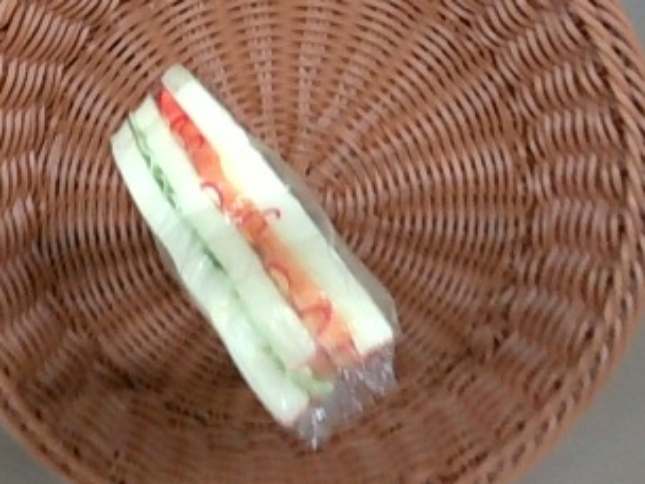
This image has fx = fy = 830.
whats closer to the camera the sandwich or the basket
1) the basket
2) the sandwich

2

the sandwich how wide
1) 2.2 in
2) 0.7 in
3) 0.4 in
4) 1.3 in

1

